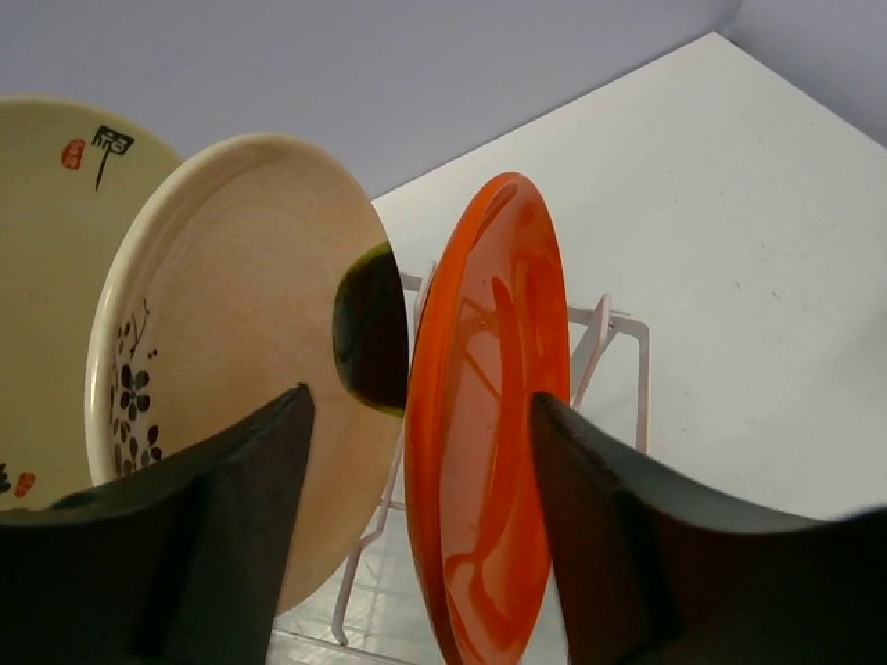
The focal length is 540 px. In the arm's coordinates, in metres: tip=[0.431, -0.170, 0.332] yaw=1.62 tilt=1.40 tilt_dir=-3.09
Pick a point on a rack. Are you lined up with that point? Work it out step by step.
Rack: pixel (604, 322)
Going straight down, the gripper lands at: (435, 559)
Error right in the image ≈ 0.081 m
Error up in the image ≈ 0.074 m
Image right, in the arm's axes = (cos(yaw), sin(yaw)) = (cos(1.62), sin(1.62)) = (-0.049, 0.999)
Image up, in the arm's axes = (-sin(yaw), cos(yaw)) = (-0.999, -0.049)
Move = error right × image right + error up × image up = 0.081 × (-0.049, 0.999) + 0.074 × (-0.999, -0.049) = (-0.078, 0.077) m
Goal = tip + move = (0.431, -0.170) + (-0.078, 0.077) = (0.353, -0.093) m
Distance to move = √((-0.078)² + 0.077²) = 0.110 m
Lined up (within 0.02 m)? 0.110 ≥ 0.02, so no
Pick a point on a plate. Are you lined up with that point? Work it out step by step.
Plate: pixel (254, 284)
Going straight down, the gripper lands at: (435, 559)
Error right in the image ≈ -0.055 m
Error up in the image ≈ 0.042 m
Image right, in the arm's axes = (cos(yaw), sin(yaw)) = (cos(1.62), sin(1.62)) = (-0.049, 0.999)
Image up, in the arm's axes = (-sin(yaw), cos(yaw)) = (-0.999, -0.049)
Move = error right × image right + error up × image up = -0.055 × (-0.049, 0.999) + 0.042 × (-0.999, -0.049) = (-0.039, -0.057) m
Goal = tip + move = (0.431, -0.170) + (-0.039, -0.057) = (0.392, -0.227) m
Distance to move = √((-0.039)² + (-0.057)²) = 0.069 m
Lined up (within 0.02 m)? 0.069 ≥ 0.02, so no
